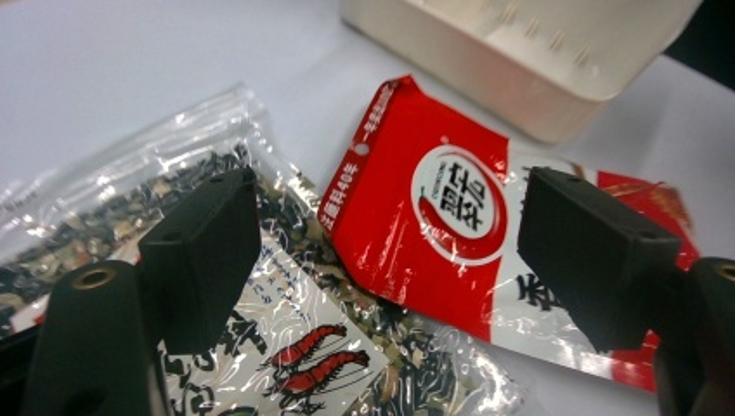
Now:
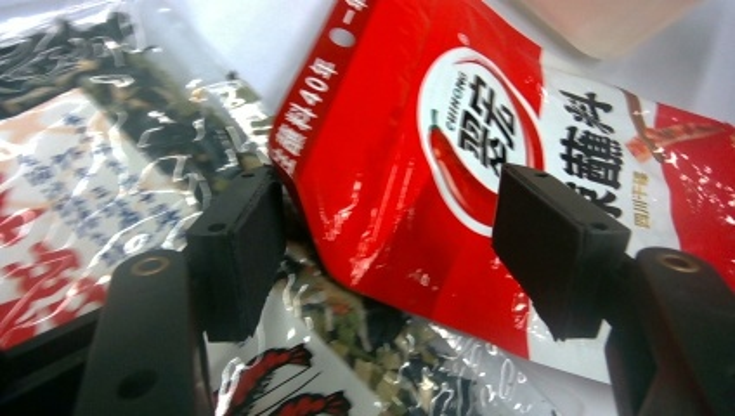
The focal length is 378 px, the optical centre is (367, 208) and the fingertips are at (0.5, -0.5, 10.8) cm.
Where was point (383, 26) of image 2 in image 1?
[388, 139]
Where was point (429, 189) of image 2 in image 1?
[418, 235]
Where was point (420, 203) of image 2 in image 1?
[413, 244]
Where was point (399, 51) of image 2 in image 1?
[399, 153]
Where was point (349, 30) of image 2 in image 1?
[366, 144]
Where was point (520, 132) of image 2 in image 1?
[489, 196]
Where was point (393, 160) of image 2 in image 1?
[395, 219]
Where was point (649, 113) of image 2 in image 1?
[591, 178]
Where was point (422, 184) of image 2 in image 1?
[413, 232]
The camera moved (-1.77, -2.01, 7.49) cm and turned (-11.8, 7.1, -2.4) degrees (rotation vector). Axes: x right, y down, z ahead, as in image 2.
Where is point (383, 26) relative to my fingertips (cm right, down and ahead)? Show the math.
Same point in image 1: (388, 139)
Lens distortion: small
Without the rotation = (388, 139) rotated by (11.8, -7.1, 2.4) degrees = (346, 54)
Parallax in x = 346 − 383 = -37 px
Pixels from centre = 346 − 367 = -21 px
Depth = (focal length × move right − pixels from centre × move ahead) / parallax = (378 × (-1.77) − (-21) × 7.49) / (-37) = (-669.06 − (-157.29)) / (-37) = -511.77 / (-37) = 13.8 cm
Right of the camera = (x − centre x) × depth / focal length = (383 − 367) × 13.8 / 378 = 0.6 cm
Down from the camera = (y − centre y) × depth / focal length = (26 − 208) × 13.8 / 378 = -6.6 cm
Offset = (right, down, depth) − fingertips = (0.6, -6.6, 13.8) − (0.5, -0.5, 10.8) = (0.1, -6.1, 3.0) cm
Would closing now pinch that exact spot? no
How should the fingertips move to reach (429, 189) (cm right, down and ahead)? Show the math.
Same point in image 1: (418, 235)
Lens distortion: small
Without the rotation = (418, 235) rotated by (11.8, -7.1, 2.4) degrees = (371, 158)
Parallax in x = 371 − 429 = -58 px
Pixels from centre = 371 − 367 = 4 px
Depth = (focal length × move right − pixels from centre × move ahead) / parallax = (378 × (-1.77) − 4 × 7.49) / (-58) = (-669.06 − 29.96) / (-58) = -699.02 / (-58) = 12.1 cm
Right of the camera = (x − centre x) × depth / focal length = (429 − 367) × 12.1 / 378 = 2.0 cm
Down from the camera = (y − centre y) × depth / focal length = (189 − 208) × 12.1 / 378 = -0.6 cm
Offset = (right, down, depth) − fingertips = (2.0, -0.6, 12.1) − (0.5, -0.5, 10.8) = (1.5, -0.1, 1.3) cm
Would closing now pinch that exact spot? maybe
